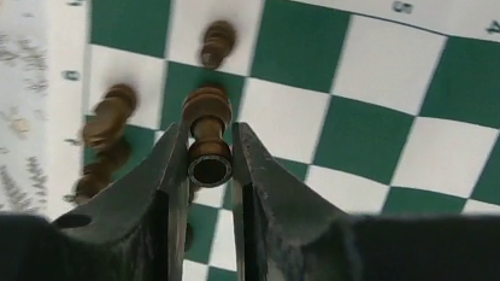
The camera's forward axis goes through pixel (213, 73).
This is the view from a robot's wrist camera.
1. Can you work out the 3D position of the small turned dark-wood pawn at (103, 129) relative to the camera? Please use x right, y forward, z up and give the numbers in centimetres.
(-4.5, 19.2, -2.3)
